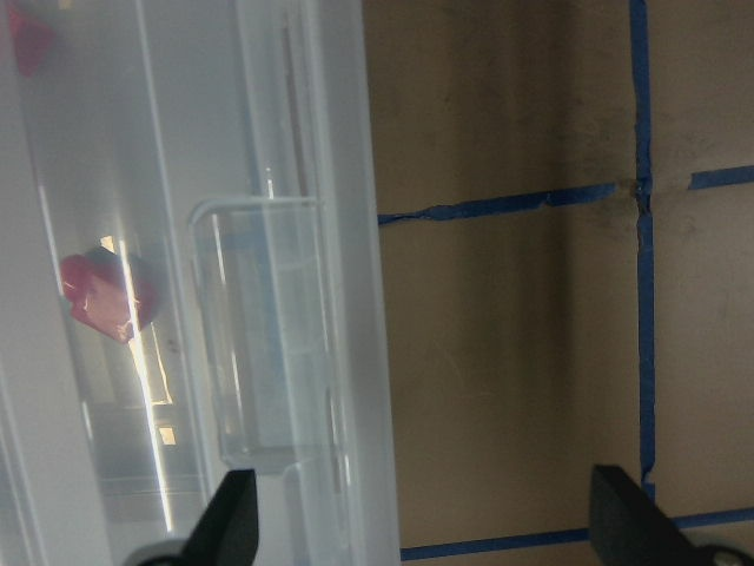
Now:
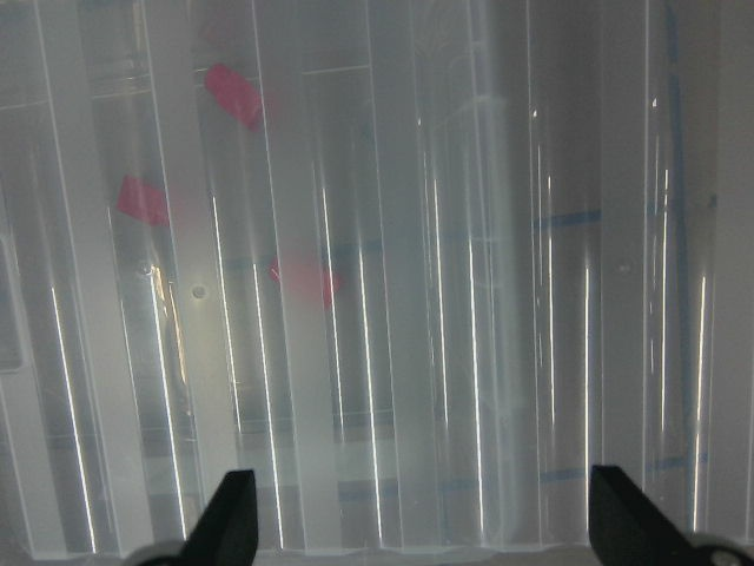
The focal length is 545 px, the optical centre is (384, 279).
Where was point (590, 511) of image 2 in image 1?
on the gripper
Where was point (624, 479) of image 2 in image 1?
on the gripper
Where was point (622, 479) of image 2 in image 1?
on the gripper
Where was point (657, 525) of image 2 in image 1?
on the gripper
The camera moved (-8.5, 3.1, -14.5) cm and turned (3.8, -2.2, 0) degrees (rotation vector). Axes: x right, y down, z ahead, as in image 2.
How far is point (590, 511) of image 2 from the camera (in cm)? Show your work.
Match in image 1: it moves with the camera, so can't triangulate
Depth by eye ≈ 14.7 cm
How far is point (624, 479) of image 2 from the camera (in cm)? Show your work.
Match in image 1: it moves with the camera, so can't triangulate
Depth by eye ≈ 13.5 cm
